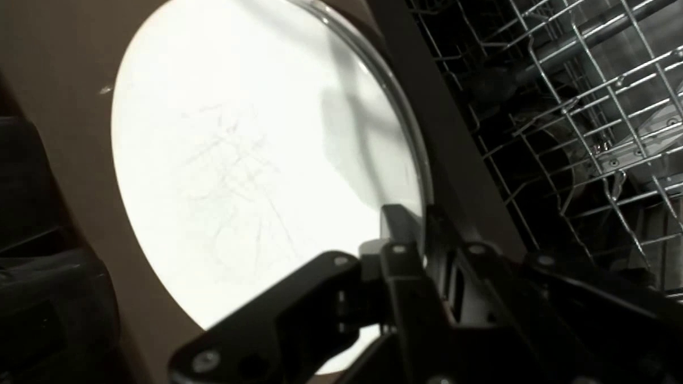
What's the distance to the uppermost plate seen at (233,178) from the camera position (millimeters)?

around 234 millimeters

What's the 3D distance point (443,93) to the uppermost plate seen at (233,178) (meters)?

around 0.123 meters

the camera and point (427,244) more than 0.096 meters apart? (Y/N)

Y

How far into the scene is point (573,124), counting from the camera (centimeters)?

around 42.6 centimeters

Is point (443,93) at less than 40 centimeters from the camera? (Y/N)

Y

